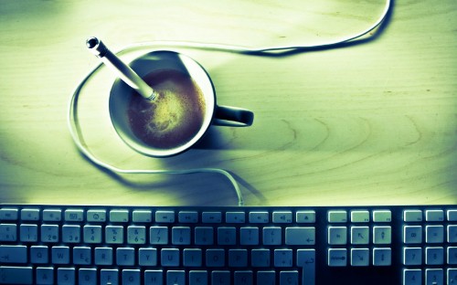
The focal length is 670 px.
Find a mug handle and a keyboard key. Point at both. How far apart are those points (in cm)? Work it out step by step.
Mug handle: pixel (232, 117), depth ≈ 54.7 cm
Keyboard key: pixel (300, 236), depth ≈ 56.8 cm
Offset in the image plane ≈ 11.6 cm
Depth offset = 56.8 - 54.7 = 2.1 cm
Straight-line distance = sqrt(offset in the image plane^2 + depth offset^2) = sqrt(11.6^2 + 2.1^2) = 11.8 cm
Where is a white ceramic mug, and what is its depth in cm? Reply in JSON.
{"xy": [198, 79], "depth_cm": 56.7}
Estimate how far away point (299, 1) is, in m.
0.60
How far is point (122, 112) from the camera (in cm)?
56.3
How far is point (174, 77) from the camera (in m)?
0.57
